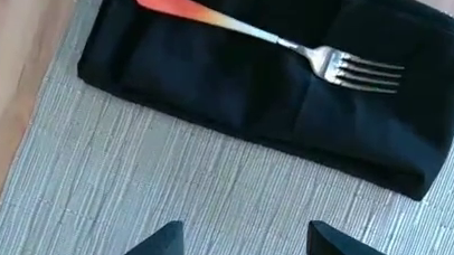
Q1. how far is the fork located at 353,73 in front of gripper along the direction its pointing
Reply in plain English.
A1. In the gripper's forward direction, the gap from the tips to the fork located at 353,73 measures 14.7 cm.

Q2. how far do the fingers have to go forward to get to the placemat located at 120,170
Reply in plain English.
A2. The axial distance from the jaws to the placemat located at 120,170 is 13.0 cm.

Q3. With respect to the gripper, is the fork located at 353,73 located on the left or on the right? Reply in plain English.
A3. With respect to the fingers, the fork located at 353,73 is located on the right.

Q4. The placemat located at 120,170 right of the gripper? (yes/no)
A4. No

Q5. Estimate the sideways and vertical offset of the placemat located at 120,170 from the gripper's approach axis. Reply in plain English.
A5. The alignment correction needed for the placemat located at 120,170 in the gripper's own frame is 7.5 cm left and 2.5 cm down.

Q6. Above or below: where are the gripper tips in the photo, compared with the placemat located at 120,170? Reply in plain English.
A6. In the photo, the gripper tips are below the placemat located at 120,170.

